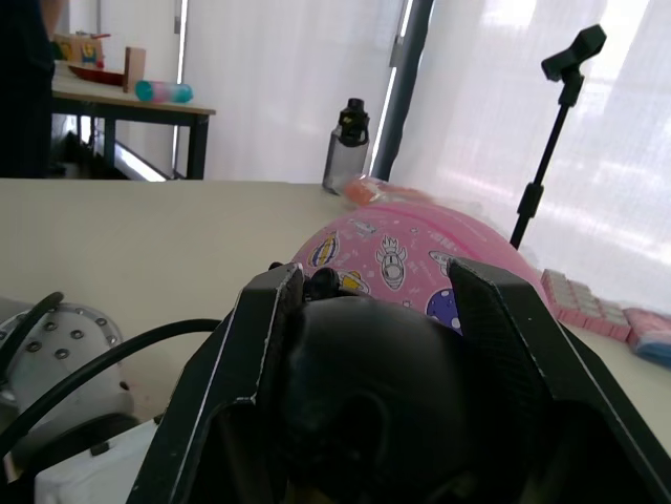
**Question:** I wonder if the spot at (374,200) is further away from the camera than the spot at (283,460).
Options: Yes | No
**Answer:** Yes

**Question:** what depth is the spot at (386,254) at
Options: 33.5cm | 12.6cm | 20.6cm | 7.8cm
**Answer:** 20.6cm

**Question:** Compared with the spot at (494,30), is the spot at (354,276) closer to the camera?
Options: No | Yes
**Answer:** Yes

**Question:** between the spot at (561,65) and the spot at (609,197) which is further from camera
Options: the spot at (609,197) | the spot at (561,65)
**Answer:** the spot at (609,197)

